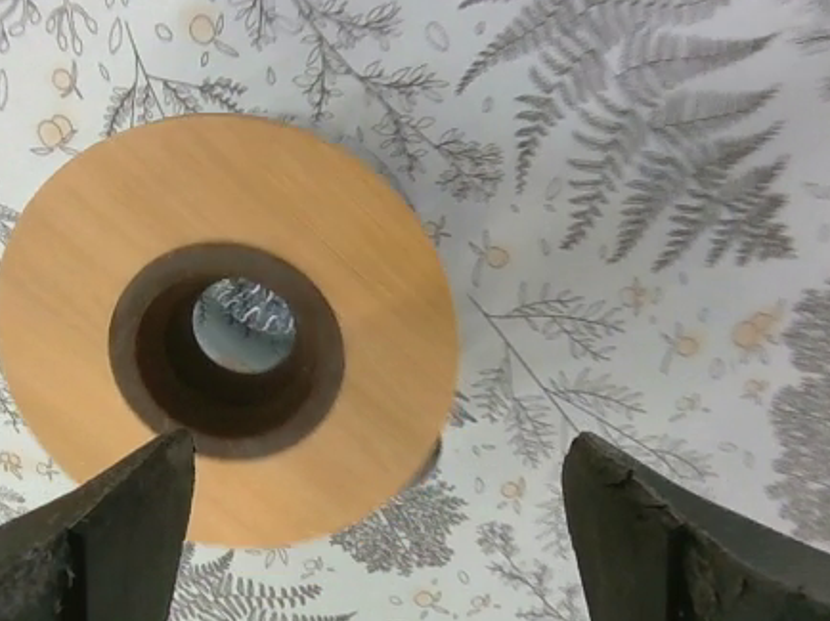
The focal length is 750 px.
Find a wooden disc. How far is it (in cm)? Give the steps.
Location: (205, 199)
Edges: (22, 218), (438, 433)
Apparent size = sqrt((438 - 22)^2 + (433 - 218)^2) = 468 px
Real size ≈ 11.7 cm
Distance from the camera = focal length * real size / apparent size = 750 * 11.7 / 468 = 18.8 cm
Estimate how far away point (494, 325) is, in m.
0.304
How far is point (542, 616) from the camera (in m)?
0.363
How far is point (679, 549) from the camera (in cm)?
9.2
